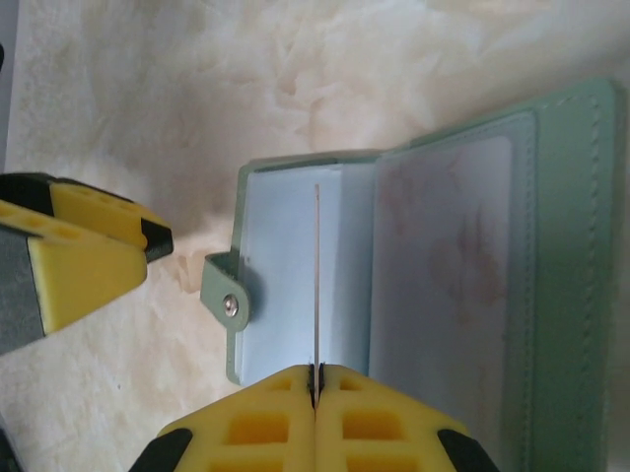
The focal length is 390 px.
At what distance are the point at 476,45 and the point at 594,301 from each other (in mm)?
82

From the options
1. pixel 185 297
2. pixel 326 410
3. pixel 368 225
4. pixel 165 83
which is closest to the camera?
pixel 326 410

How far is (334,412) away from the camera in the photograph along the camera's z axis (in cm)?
6.8

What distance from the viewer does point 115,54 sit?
1.003 ft

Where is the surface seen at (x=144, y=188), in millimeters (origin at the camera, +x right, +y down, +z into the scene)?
(-115, -32, 262)

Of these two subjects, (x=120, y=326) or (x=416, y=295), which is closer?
(x=416, y=295)

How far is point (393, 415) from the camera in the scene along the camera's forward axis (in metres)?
0.069

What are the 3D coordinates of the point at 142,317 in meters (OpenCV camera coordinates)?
(-0.114, 0.054, 0.254)

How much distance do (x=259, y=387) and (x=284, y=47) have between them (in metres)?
0.154

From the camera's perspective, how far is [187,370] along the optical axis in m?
0.216

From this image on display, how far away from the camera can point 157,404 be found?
0.237 meters

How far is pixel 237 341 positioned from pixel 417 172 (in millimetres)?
109

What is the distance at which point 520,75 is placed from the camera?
4.41 inches

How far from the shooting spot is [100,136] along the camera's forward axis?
31.9 centimetres

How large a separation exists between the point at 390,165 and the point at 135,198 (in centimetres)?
20.4

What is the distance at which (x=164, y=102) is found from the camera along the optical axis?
24.9 centimetres

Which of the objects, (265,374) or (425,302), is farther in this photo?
(265,374)

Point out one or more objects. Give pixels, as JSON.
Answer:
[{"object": "single card", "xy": [316, 276]}, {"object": "card holder", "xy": [472, 246]}]
